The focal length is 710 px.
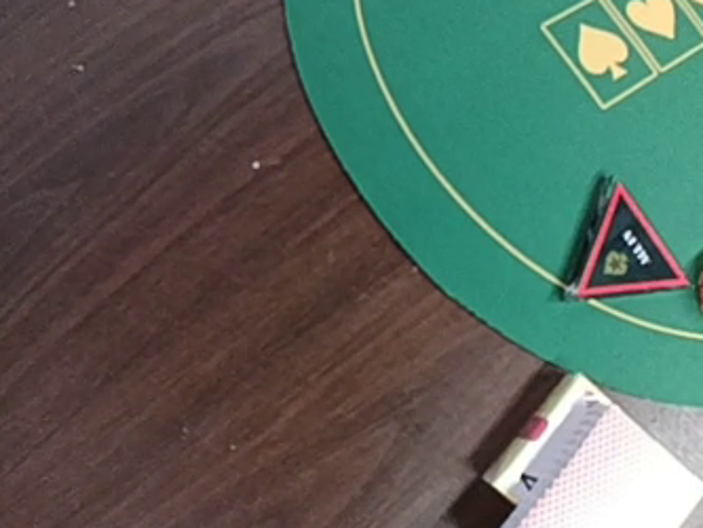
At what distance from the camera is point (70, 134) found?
33.7 centimetres

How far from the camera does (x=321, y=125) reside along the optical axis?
340mm

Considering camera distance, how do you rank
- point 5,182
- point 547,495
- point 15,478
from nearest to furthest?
point 547,495 → point 15,478 → point 5,182

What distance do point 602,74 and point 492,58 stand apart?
2.36 inches

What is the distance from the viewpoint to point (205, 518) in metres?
0.311

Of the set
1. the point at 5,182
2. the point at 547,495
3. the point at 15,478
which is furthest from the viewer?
the point at 5,182

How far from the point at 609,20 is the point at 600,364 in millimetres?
186

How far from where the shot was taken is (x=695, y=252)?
0.337 metres

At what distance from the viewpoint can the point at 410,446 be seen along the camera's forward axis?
1.050 feet

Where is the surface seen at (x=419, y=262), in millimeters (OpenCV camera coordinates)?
(32, -1, 331)

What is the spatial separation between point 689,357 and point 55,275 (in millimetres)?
317

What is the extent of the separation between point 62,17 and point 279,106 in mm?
133

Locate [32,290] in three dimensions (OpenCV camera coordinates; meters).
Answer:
(-0.156, 0.012, 0.324)

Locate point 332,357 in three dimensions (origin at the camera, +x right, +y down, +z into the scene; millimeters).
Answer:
(-9, 43, 325)

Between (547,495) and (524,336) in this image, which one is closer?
(547,495)

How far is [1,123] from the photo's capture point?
0.337m

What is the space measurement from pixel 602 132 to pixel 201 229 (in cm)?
20.6

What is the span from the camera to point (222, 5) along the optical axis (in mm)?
350

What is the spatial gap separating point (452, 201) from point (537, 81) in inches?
3.14

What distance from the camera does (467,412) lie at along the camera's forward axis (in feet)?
1.061

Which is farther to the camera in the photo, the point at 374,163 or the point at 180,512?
the point at 374,163

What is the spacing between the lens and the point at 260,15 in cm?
35.0
